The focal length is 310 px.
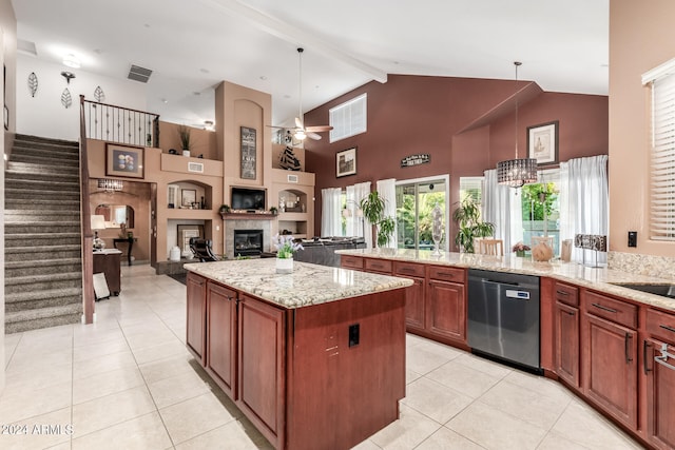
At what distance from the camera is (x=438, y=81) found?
7605 mm

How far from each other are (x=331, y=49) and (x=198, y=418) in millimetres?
7442

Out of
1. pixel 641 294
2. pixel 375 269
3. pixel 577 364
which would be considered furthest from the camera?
pixel 375 269

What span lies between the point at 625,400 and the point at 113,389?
358 centimetres

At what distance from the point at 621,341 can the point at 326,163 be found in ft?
32.2

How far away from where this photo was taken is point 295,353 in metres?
1.59

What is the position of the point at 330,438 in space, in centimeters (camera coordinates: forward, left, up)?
(173, 4, -118)

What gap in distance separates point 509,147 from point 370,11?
426cm

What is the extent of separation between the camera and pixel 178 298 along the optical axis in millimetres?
5438

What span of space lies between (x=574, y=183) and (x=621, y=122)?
3.87 meters

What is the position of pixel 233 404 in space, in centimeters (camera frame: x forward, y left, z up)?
(229, 76, -131)

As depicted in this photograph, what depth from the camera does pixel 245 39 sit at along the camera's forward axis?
6953mm

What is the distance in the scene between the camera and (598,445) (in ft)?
6.15

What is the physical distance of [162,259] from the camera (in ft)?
27.3

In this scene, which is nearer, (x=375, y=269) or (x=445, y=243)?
(x=375, y=269)

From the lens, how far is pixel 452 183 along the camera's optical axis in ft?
24.0

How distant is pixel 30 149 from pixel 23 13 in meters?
2.77

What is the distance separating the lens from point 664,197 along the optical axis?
92.6 inches

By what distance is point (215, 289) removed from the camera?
7.68ft

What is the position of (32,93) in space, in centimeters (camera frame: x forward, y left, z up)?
(823, 801, 346)

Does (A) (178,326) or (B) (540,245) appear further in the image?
(A) (178,326)

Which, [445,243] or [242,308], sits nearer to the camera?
[242,308]

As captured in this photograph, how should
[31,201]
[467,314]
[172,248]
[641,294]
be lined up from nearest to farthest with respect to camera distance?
1. [641,294]
2. [467,314]
3. [31,201]
4. [172,248]
